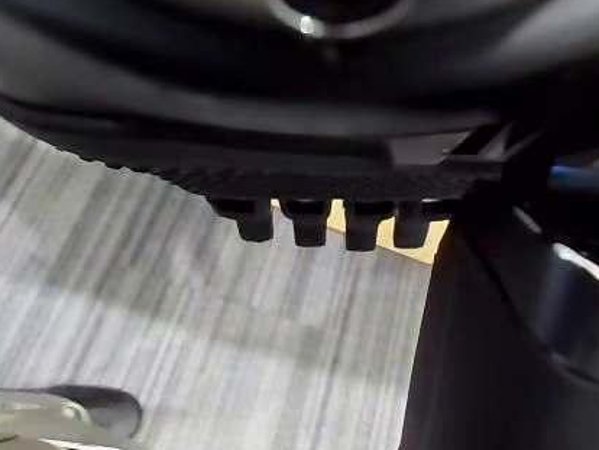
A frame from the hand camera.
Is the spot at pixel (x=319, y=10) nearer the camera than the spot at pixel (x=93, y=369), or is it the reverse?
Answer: spot at pixel (x=319, y=10)
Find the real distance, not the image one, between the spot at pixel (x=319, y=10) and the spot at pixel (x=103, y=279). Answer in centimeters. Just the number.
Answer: 56.6
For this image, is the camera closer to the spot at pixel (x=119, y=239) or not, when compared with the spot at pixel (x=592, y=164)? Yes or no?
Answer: No.
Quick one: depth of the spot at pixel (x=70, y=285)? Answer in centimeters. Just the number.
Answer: 53.9
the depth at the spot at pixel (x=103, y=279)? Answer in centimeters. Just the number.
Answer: 55.1
